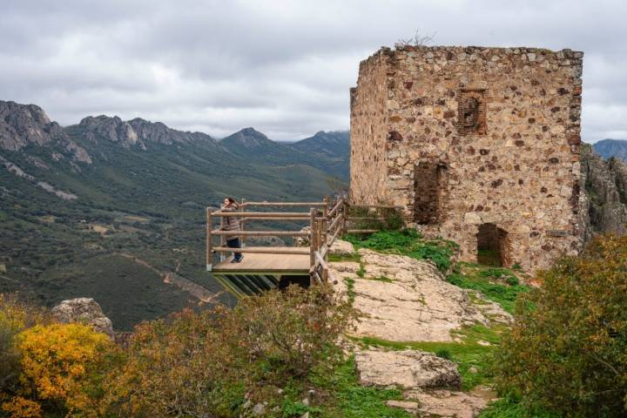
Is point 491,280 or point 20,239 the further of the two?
point 20,239

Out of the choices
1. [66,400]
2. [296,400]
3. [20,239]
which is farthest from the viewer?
[20,239]

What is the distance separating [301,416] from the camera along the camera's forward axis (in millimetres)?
5754

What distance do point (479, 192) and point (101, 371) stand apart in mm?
10408

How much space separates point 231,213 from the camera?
1007cm

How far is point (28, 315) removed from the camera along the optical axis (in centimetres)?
1869

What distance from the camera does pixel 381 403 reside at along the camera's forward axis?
5.91 m

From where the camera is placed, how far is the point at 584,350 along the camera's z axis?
4562mm

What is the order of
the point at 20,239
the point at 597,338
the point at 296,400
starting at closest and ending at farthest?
the point at 597,338 → the point at 296,400 → the point at 20,239

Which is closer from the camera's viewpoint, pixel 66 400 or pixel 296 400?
pixel 296 400

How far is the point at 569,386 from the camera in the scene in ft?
15.7

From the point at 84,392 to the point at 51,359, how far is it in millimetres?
1314

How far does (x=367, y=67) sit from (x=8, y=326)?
11.4 meters

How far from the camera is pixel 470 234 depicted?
14.6 m

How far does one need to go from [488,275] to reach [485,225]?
2725 millimetres

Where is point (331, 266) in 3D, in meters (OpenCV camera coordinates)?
(0.35, 1.11, 10.96)

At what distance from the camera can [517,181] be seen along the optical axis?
1448 centimetres

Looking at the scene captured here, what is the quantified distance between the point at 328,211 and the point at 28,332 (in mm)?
8021

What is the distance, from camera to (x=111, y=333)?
19.9m

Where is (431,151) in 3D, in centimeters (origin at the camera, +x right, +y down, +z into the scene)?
(299, -145, 1423)

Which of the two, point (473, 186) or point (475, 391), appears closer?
point (475, 391)

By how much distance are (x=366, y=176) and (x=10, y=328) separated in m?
10.2

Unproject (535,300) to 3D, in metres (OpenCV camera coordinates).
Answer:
(2.31, 0.95, 5.83)
